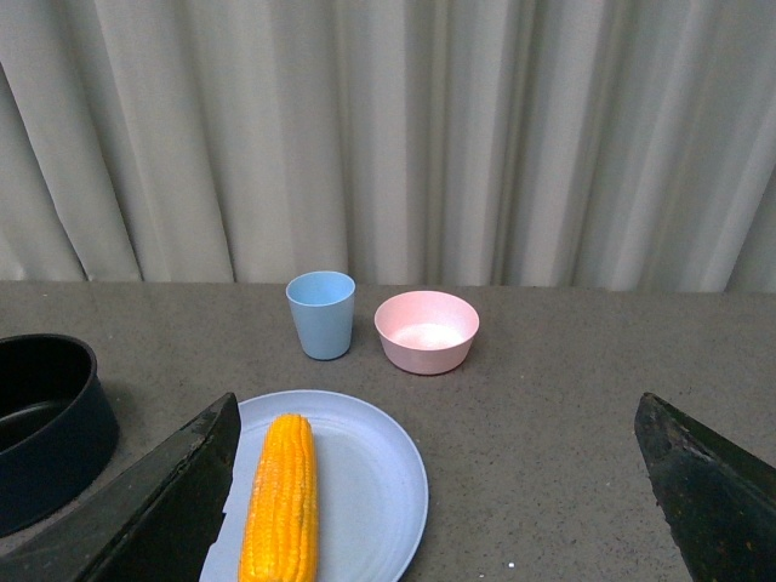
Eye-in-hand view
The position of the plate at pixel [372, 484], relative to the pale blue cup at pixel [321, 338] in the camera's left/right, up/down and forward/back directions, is 61mm to the right, 111mm down and 137mm back.
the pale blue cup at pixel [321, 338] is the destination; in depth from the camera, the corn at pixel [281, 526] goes farther
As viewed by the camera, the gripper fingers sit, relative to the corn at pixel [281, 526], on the right.
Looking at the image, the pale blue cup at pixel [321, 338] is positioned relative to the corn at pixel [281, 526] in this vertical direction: up.
